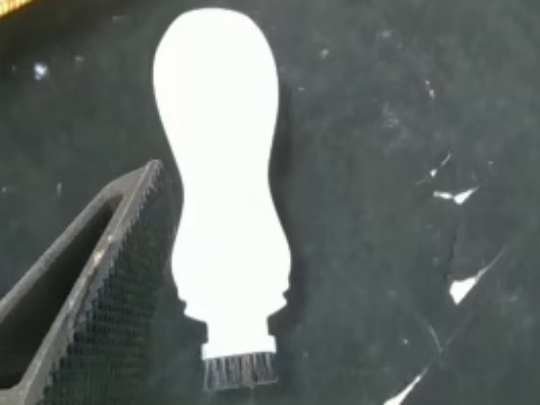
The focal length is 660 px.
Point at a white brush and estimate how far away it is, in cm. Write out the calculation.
Position in the image: (213, 68)
Opposite edges: (208, 9), (246, 385)
Span in the image = sqrt((246 - 208)^2 + (385 - 9)^2) = 378 px
Actual span: about 14.8 cm
Depth = focal length * actual span / span in the image = 660 * 14.8 / 378 = 25.8 cm
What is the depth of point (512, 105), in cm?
33.6
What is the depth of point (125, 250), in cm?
9.9
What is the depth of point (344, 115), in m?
0.300
